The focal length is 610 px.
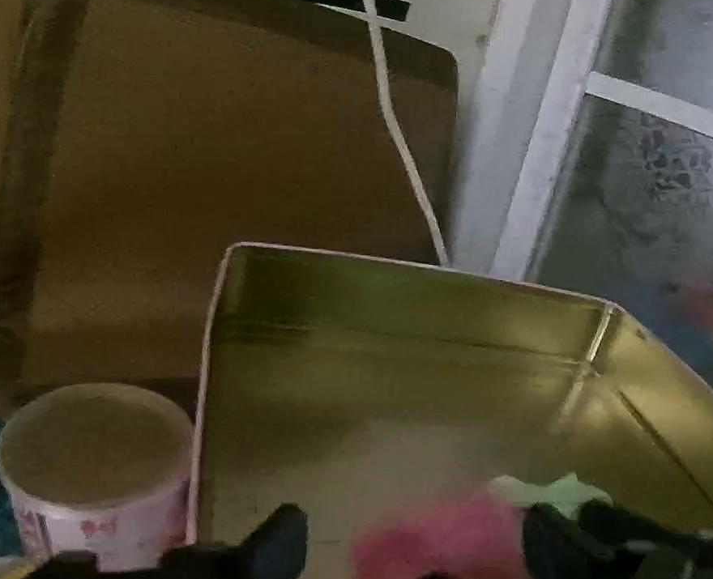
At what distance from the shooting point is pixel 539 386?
42.8cm

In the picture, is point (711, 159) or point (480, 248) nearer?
point (711, 159)

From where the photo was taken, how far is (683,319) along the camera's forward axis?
0.460m

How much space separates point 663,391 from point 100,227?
0.408 m

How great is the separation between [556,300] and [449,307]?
85 mm

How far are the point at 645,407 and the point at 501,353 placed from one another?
0.387 ft

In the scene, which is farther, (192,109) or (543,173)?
(543,173)

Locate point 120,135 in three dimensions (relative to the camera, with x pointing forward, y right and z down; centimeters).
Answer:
(37.3, -15.7, -10.5)

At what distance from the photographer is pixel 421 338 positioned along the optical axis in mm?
439

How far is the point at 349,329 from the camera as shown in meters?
0.425

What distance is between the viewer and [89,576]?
0.080 m

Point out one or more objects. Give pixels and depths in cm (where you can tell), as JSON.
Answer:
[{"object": "gold-lined tin", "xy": [410, 338], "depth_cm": 43.7}, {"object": "pink puff", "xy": [450, 542]}, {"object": "round tub", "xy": [98, 469], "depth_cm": 20.6}]

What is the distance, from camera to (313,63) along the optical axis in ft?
1.380

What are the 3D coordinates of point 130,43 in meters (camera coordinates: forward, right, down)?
(0.352, -0.148, -0.162)

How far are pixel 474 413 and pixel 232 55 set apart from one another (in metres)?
0.290

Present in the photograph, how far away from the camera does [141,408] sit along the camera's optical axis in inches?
9.70

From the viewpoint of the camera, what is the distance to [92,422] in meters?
0.231
